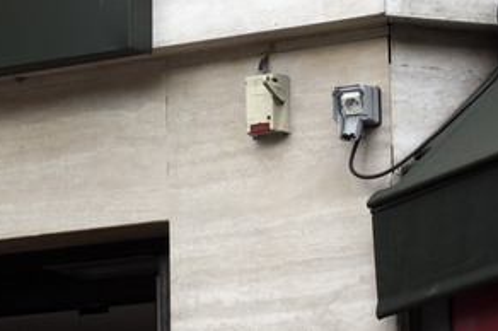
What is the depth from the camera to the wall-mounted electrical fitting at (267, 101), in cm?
720.3
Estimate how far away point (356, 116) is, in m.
7.016
